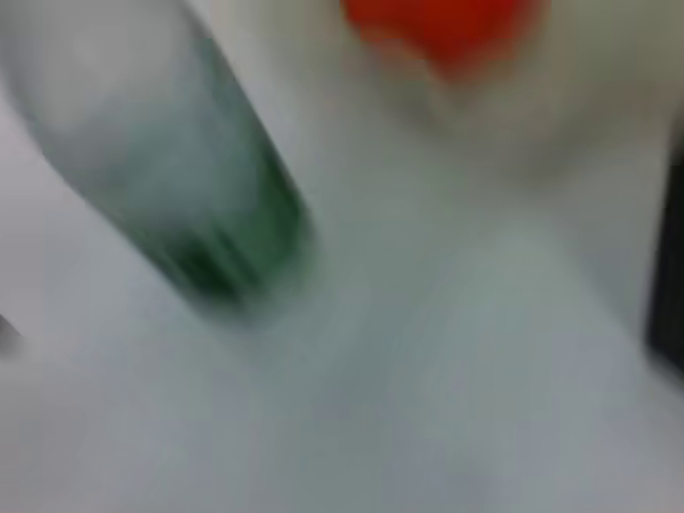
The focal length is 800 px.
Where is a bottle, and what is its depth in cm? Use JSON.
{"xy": [130, 98], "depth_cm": 21.8}
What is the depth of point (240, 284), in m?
0.271
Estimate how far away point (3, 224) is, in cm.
40.1
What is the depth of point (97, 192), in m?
0.234
